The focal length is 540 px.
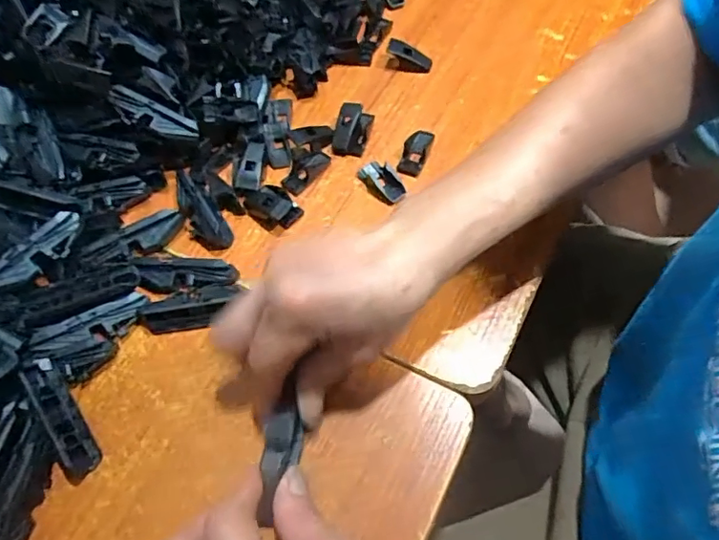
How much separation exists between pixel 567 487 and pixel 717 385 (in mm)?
205

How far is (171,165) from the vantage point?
429 mm

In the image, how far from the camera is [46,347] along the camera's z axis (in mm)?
348

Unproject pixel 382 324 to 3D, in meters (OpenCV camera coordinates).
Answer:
(0.012, 0.029, 0.284)

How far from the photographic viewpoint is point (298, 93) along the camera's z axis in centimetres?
46.4

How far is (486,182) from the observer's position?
29.8 centimetres

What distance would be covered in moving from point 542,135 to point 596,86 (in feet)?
0.138

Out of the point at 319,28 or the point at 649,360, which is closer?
the point at 649,360

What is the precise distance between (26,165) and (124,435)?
209 millimetres

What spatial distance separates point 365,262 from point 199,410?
5.88 inches

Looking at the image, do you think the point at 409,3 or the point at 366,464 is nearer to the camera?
the point at 366,464

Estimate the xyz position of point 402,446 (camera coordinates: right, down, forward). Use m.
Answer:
(0.025, 0.104, 0.318)

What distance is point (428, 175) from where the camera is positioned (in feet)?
1.340

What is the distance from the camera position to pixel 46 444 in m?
0.323

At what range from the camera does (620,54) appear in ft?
0.988

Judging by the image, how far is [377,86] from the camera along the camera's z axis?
0.465m

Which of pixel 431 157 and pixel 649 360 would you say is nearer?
pixel 649 360

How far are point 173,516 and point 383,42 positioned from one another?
407 millimetres

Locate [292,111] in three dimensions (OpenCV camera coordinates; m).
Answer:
(-0.057, -0.135, 0.464)

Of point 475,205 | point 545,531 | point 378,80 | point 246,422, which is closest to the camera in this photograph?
point 475,205

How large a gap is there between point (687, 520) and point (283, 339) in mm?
196

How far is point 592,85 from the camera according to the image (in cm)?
30.4

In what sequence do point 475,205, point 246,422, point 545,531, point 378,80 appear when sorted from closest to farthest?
point 475,205, point 246,422, point 545,531, point 378,80
